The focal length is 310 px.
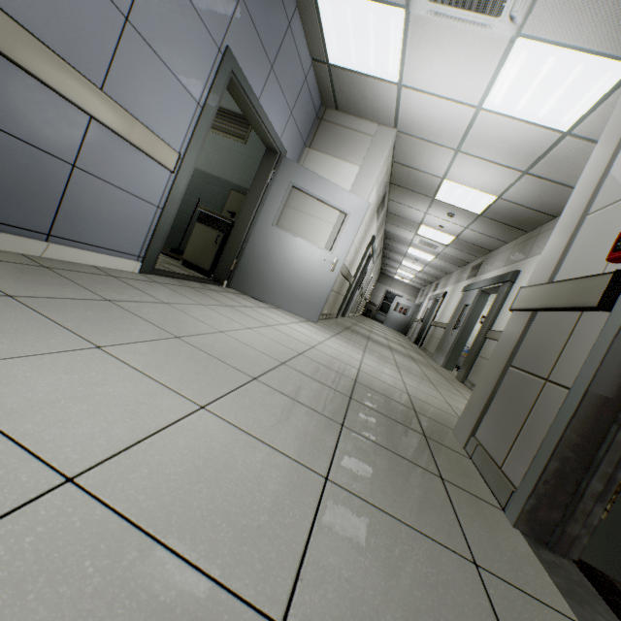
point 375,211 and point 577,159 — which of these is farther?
point 375,211

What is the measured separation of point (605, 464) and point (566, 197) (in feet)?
16.2

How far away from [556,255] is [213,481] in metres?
2.25

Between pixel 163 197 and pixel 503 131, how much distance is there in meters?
4.10

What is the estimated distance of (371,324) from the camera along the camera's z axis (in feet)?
45.0

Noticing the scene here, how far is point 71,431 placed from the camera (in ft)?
2.50

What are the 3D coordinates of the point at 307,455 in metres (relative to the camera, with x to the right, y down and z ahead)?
(-0.01, 0.52, 1.12)

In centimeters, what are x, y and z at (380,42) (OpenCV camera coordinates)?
(77, -294, 341)

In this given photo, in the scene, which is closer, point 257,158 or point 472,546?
point 472,546

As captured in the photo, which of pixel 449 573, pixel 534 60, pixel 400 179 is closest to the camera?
pixel 449 573

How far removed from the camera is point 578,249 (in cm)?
177

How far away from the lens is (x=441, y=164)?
5.24m

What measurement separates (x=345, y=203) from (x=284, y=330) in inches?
94.1

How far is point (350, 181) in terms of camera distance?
5.01m

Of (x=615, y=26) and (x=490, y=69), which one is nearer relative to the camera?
(x=615, y=26)

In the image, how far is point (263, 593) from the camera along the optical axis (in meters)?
0.59

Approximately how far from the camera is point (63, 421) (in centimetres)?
78

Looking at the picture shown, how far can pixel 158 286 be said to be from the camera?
8.96ft

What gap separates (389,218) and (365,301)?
11.2 meters

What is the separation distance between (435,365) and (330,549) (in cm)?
728

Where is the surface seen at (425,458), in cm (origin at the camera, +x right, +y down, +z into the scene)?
(58, 75, 157)

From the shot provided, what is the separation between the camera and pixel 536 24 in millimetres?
2584

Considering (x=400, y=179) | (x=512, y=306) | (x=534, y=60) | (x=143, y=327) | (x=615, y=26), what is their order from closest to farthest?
(x=143, y=327)
(x=512, y=306)
(x=615, y=26)
(x=534, y=60)
(x=400, y=179)
